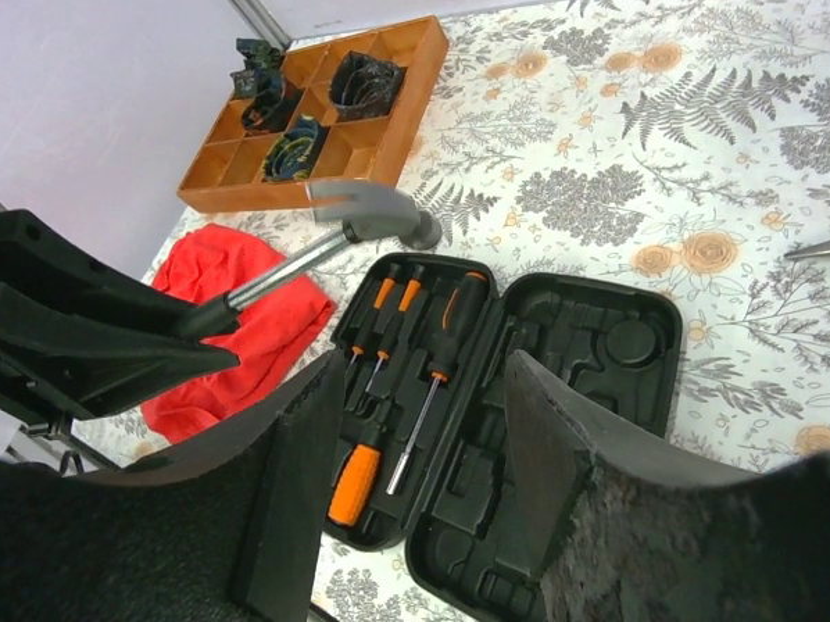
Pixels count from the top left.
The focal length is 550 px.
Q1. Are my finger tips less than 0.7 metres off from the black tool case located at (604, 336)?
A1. yes

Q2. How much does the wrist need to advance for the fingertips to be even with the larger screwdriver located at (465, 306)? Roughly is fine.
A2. 0.21 metres

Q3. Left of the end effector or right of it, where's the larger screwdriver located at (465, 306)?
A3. right

